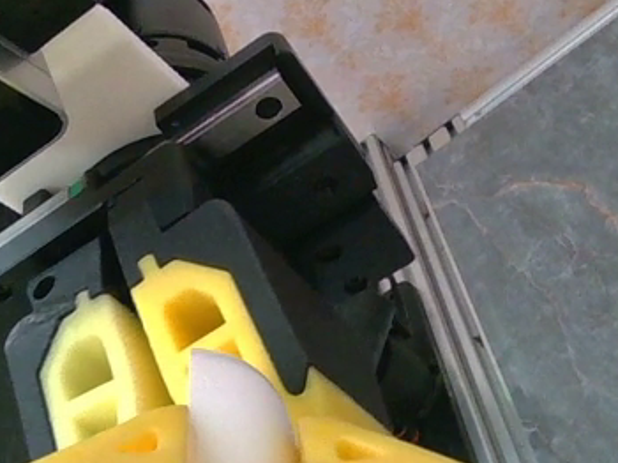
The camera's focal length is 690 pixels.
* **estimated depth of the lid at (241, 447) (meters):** 0.087
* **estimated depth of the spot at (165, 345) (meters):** 0.125
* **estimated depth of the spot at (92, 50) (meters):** 0.138
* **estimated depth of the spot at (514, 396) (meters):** 0.495
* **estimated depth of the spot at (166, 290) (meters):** 0.127
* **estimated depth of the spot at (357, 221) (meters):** 0.169
